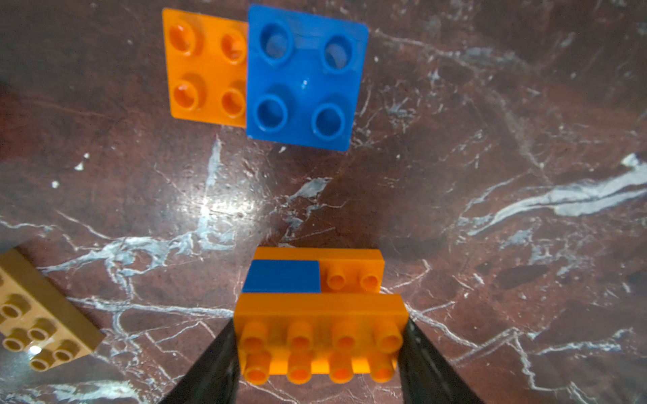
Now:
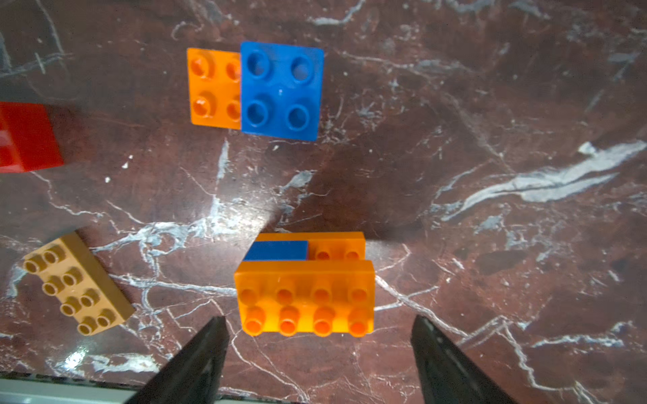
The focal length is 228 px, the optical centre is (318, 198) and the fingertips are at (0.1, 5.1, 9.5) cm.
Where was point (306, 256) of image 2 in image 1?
[319, 285]
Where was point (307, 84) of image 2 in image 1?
[343, 75]
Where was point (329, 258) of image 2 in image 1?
[344, 283]
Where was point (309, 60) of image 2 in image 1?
[351, 41]
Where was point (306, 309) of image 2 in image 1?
[322, 351]
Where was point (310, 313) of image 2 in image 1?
[326, 355]
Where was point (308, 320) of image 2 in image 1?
[323, 360]
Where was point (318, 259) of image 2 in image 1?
[333, 286]
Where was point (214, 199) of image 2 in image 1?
[202, 210]
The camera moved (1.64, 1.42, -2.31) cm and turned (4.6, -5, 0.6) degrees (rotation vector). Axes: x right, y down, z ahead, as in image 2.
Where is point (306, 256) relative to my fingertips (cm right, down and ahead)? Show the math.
Same point in image 1: (319, 285)
Lens distortion: small
Corrected for the turn = (319, 285) rotated by (-4.6, 5, -0.6) degrees = (340, 307)
Parallax in y = 307 - 256 = 51 px
Pixels from centre = 307 - 198 = 109 px
Depth = (focal length × move down - pixels from centre × move ahead) / parallax = (228 × 1.42 - 109 × (-2.31)) / 51 = (323.76 - (-251.79)) / 51 = 575.55 / 51 = 11.3 cm
Right of the camera ≈ -0.6 cm
Down from the camera ≈ 2.7 cm
From the fingertips = (right, down, depth) - fingertips = (-0.6, 2.7, 11.3) - (0.1, 5.1, 9.5) = (-0.7, -2.4, 1.8) cm
Would the fingertips close on that exact spot? no
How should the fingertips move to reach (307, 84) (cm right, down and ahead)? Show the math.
Same point in image 1: (343, 75)
Lens distortion: small
Corrected for the turn = (343, 75) rotated by (-4.6, 5, -0.6) degrees = (361, 96)
Parallax in x = 361 - 307 = 54 px
Pixels from centre = 361 - 318 = 43 px
Depth = (focal length × move right - pixels from centre × move ahead) / parallax = (228 × 1.64 - 43 × (-2.31)) / 54 = (373.92 - (-99.33)) / 54 = 473.25 / 54 = 8.8 cm
Right of the camera ≈ -0.4 cm
Down from the camera ≈ -4.1 cm
From the fingertips = (right, down, depth) - fingertips = (-0.4, -4.1, 8.8) - (0.1, 5.1, 9.5) = (-0.5, -9.2, -0.7) cm
Would the fingertips close on that exact spot? no
